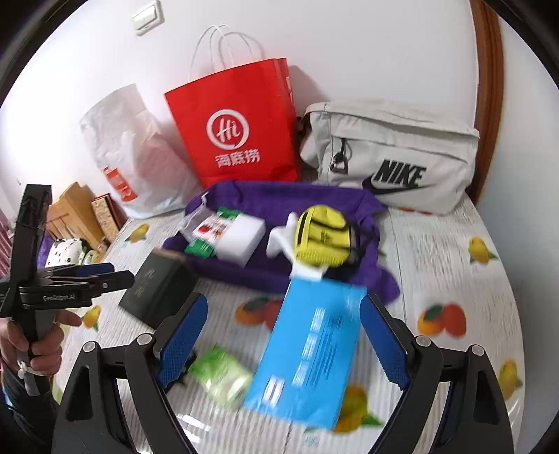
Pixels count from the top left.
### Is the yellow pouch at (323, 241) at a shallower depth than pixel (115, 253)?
Yes.

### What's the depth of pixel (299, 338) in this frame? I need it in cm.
19.1 centimeters.

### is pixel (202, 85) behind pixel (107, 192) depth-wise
No.

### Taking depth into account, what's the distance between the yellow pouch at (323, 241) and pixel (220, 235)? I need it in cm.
18.0 centimeters.

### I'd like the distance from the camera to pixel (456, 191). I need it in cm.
30.3 centimeters.

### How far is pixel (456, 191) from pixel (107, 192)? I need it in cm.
113.0 centimeters.

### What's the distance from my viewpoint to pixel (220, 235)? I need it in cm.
35.8 centimeters.

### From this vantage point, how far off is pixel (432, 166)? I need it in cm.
29.0 centimeters.

